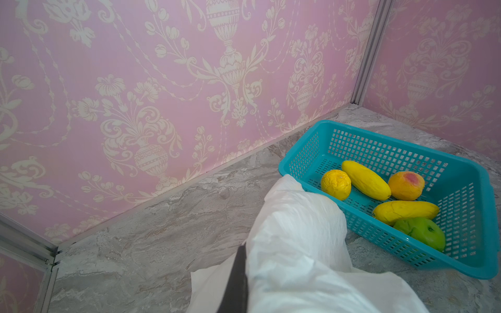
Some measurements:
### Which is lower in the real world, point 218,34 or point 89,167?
Point 89,167.

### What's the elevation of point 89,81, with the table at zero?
32.7 cm.

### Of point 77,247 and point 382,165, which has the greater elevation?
Point 382,165.

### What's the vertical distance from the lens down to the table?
41.4 cm.

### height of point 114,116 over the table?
25.0 cm.

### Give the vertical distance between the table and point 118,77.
32.1 cm.

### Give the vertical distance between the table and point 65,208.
7.9 cm.

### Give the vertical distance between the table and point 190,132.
14.6 cm.

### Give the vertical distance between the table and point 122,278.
0.0 cm.

